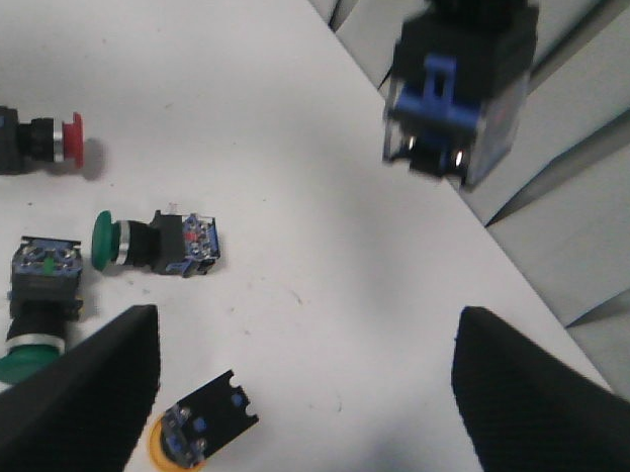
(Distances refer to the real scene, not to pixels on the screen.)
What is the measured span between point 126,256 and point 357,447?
206mm

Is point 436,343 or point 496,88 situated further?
point 436,343

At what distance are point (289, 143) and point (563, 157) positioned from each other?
0.249m

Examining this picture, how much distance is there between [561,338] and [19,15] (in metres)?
0.580

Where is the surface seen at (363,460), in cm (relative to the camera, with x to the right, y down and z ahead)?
(3.4, 15.6, 35.4)

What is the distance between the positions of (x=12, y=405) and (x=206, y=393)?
0.610 feet

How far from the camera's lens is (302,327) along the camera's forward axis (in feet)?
1.254

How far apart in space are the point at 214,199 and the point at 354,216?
13.3 centimetres

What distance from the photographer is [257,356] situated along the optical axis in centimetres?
35.4

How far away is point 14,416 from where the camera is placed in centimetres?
6.9

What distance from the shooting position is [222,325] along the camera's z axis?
354 millimetres

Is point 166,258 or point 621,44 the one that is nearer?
point 166,258

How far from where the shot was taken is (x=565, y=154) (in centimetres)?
44.9

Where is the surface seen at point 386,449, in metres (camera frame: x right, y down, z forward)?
(0.052, 0.153, 0.367)

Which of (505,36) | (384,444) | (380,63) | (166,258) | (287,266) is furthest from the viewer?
(380,63)

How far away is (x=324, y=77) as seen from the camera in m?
0.544

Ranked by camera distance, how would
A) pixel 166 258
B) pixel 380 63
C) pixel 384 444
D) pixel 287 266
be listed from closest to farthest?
pixel 166 258 → pixel 384 444 → pixel 287 266 → pixel 380 63

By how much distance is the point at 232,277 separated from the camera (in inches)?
14.80

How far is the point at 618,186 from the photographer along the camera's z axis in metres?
0.418

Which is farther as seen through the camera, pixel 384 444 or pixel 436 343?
pixel 436 343

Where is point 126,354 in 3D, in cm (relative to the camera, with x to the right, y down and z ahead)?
(-3.5, 2.2, 9.5)

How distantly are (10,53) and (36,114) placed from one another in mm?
64

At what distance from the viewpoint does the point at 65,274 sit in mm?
298
